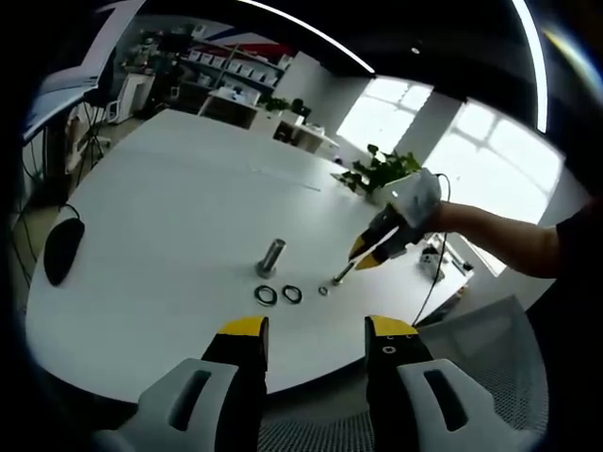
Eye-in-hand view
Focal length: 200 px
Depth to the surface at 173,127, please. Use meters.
It's about 0.578 m away.

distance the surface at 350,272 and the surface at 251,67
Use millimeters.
That's roughly 5259 mm.

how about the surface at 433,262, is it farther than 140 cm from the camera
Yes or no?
no

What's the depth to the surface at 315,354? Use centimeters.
24.3 cm or so.

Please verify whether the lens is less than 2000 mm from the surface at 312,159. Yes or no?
yes

